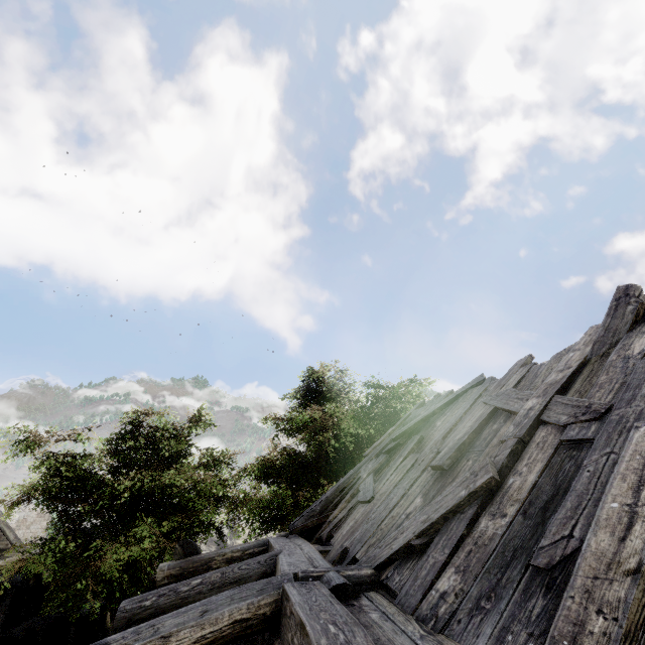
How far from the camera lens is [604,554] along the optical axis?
1876mm

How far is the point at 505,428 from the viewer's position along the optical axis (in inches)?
167

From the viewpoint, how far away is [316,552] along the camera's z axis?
15.9ft

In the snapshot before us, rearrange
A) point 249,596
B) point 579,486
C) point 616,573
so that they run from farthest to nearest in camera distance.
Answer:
point 249,596 > point 579,486 > point 616,573

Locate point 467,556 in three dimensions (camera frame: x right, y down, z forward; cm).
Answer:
(125, 203, 279)

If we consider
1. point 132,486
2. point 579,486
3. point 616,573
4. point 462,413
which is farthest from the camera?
point 132,486

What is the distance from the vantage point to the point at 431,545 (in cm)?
325

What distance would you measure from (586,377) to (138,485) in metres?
13.7

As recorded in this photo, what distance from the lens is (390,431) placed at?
9.09 m

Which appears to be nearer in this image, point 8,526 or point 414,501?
point 414,501

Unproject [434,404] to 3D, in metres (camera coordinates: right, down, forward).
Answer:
(2.82, 2.06, 8.09)

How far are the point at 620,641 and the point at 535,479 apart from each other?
5.11 feet

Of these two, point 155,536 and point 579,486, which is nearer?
point 579,486

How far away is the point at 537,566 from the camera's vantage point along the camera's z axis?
2209mm

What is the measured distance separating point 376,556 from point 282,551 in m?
2.33

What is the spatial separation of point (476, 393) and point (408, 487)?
2450 millimetres

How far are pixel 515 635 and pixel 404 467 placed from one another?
397cm

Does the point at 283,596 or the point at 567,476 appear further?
the point at 283,596

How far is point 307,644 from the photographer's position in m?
2.22

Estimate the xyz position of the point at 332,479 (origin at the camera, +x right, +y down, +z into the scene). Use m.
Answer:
(0.42, 6.89, 14.19)

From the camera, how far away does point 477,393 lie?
6.28 metres

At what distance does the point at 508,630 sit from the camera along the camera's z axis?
2012 mm

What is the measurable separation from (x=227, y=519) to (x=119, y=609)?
6.56 metres
